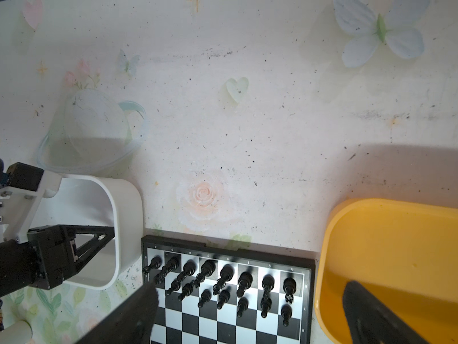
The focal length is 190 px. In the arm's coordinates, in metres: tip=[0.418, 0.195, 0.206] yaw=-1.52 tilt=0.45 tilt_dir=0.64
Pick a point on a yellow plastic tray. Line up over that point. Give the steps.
Yellow plastic tray: pixel (442, 262)
Spot straight below the gripper: (283, 205)
Error right in the picture ≈ 0.194 m
Error up in the picture ≈ -0.056 m
Picture right, in the arm's axes = (cos(yaw), sin(yaw)) = (cos(-1.52), sin(-1.52)) = (0.051, -0.999)
Picture up, in the arm's axes = (-sin(yaw), cos(yaw)) = (0.999, 0.051)
Move = error right × picture right + error up × picture up = 0.194 × (0.051, -0.999) + (-0.056) × (0.999, 0.051) = (-0.046, -0.197) m
Goal = tip + move = (0.418, 0.195) + (-0.046, -0.197) = (0.372, -0.002) m
Distance to move = √((-0.046)² + (-0.197)²) = 0.202 m
Lined up to begin with (within 0.02 m)? 0.202 ≥ 0.02, so no
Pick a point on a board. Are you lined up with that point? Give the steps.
Board: pixel (186, 324)
Spot straight below the gripper: (283, 205)
Error right in the picture ≈ -0.157 m
Error up in the picture ≈ -0.192 m
Picture right, in the arm's axes = (cos(yaw), sin(yaw)) = (cos(-1.52), sin(-1.52)) = (0.051, -0.999)
Picture up, in the arm's axes = (-sin(yaw), cos(yaw)) = (0.999, 0.051)
Move = error right × picture right + error up × picture up = -0.157 × (0.051, -0.999) + (-0.192) × (0.999, 0.051) = (-0.200, 0.147) m
Goal = tip + move = (0.418, 0.195) + (-0.200, 0.147) = (0.218, 0.342) m
Distance to move = √((-0.200)² + 0.147²) = 0.248 m
Lined up (within 0.02 m)? 0.248 ≥ 0.02, so no
